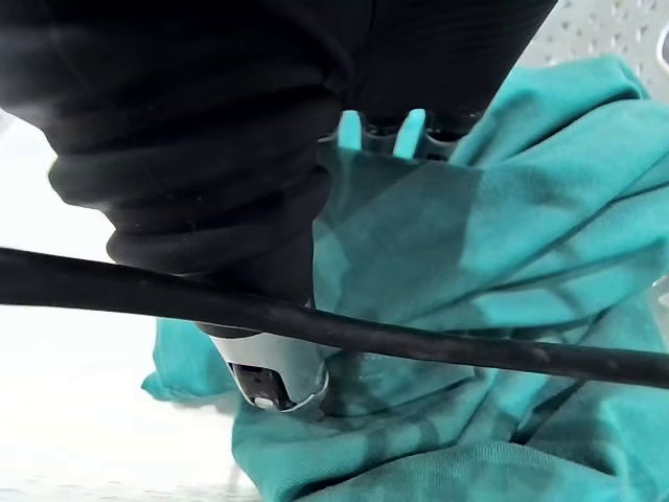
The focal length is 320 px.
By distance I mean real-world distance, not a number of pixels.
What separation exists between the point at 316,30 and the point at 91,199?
0.04 metres

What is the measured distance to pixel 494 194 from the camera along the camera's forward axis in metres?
0.12

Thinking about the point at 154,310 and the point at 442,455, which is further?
the point at 442,455

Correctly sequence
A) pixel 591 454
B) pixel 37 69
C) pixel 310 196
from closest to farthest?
pixel 37 69
pixel 310 196
pixel 591 454

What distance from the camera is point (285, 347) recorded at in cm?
7.4

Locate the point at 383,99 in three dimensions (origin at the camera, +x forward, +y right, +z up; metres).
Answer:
(0.067, 0.012, 0.035)

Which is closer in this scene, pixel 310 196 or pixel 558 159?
pixel 310 196

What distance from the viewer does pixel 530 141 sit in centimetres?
12.5

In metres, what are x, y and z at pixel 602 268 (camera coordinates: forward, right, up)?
(0.114, 0.100, -0.002)

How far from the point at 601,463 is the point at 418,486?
0.06 meters

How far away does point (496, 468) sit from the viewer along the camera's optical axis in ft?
0.32

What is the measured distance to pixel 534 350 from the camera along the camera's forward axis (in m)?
0.06

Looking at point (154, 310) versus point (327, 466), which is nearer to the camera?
point (154, 310)

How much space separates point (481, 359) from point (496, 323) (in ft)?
0.18

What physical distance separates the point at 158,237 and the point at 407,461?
0.331 feet

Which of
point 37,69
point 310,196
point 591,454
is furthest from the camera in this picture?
point 591,454

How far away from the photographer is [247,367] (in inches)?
3.03

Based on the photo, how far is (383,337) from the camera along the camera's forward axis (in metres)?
0.06

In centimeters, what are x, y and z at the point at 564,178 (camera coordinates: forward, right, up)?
(11.1, 8.4, 3.0)

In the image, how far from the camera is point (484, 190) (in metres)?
0.12

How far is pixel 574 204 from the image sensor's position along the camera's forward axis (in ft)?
0.36

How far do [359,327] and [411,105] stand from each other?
5.0cm

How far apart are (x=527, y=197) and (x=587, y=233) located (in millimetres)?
26
